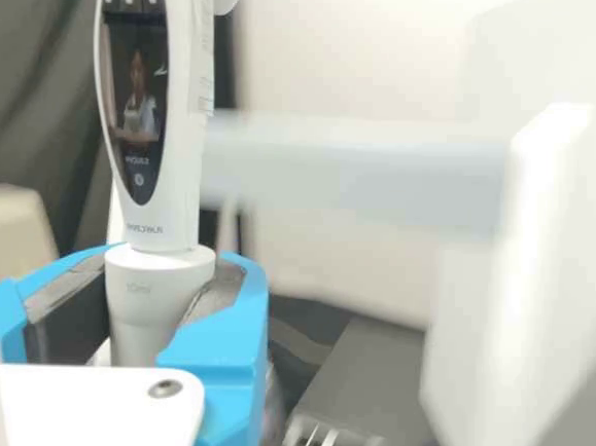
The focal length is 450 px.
Operator: Is point <31, 0> less than 400 millimetres out from the lens?
Robot: No.
Operator: depth from camera for point <252, 216>
(Unit: millimeters) Roughly is fine. Spell it out.
Robot: One thousand one hundred ninety-eight millimetres.
Operator: Which one is closer to the lens, point <427, 179> or point <408, 37>, in this image?
Robot: Point <427, 179>.
Operator: Work out how far point <405, 81> is from the camera's viewpoint. (Unit: millimeters) Roughly is fine. Spell it out.
Robot: Nine hundred twenty-nine millimetres.
Operator: depth from camera for point <461, 336>
(Unit: millimeters) Roughly is fine. Spell it out.
Robot: Four hundred forty-seven millimetres.
Operator: How far apart are point <461, 336> and point <31, 0> in real space, point to point? (Unit: millimeters) Roughly is fine. Spell it out.
Robot: Seven hundred seventy-two millimetres.
